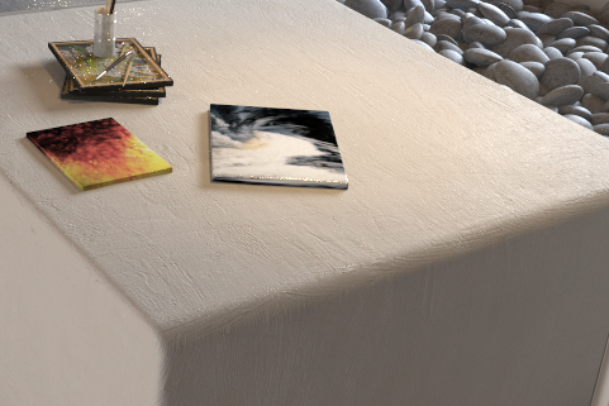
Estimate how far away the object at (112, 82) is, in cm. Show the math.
Endpoints: (68, 74), (171, 80)
True span ≈ 23.4 cm
Span in the image = sqrt((171 - 68)^2 + (80 - 74)^2) = 103 px
Focal length ≈ 1120 px
Distance = focal length * true span / span in the image = 1120 * 23.4 / 103 = 254.4 cm
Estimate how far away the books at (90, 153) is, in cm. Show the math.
Endpoints: (26, 134), (171, 169)
True span ≈ 28.8 cm
Span in the image = sqrt((171 - 26)^2 + (169 - 134)^2) = 149 px
Distance = focal length * true span / span in the image = 1120 * 28.8 / 149 = 216.5 cm
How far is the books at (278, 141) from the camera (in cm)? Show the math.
Endpoints: (209, 143), (340, 151)
True span ≈ 26.8 cm
Span in the image = sqrt((340 - 209)^2 + (151 - 143)^2) = 131 px
Distance = focal length * true span / span in the image = 1120 * 26.8 / 131 = 229.1 cm
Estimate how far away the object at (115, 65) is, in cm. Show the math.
Endpoints: (97, 79), (134, 48)
True span ≈ 10.8 cm
Span in the image = sqrt((134 - 97)^2 + (79 - 48)^2) = 48 px
Distance = focal length * true span / span in the image = 1120 * 10.8 / 48 = 252.0 cm
